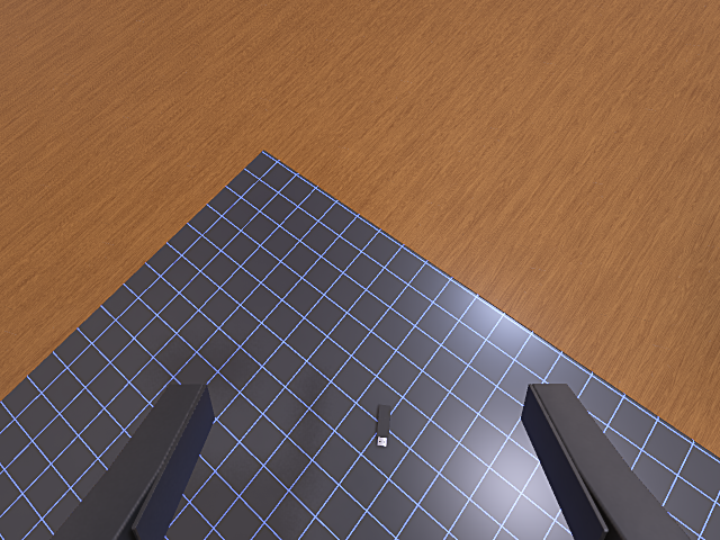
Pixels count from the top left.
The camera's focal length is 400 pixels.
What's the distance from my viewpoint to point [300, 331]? About 405 mm.
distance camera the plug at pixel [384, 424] About 362 mm.
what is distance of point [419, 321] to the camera About 401 mm.
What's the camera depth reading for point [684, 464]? About 342 mm.
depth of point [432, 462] About 353 mm.
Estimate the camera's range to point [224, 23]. About 1767 mm.
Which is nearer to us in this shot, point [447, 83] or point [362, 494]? Point [362, 494].
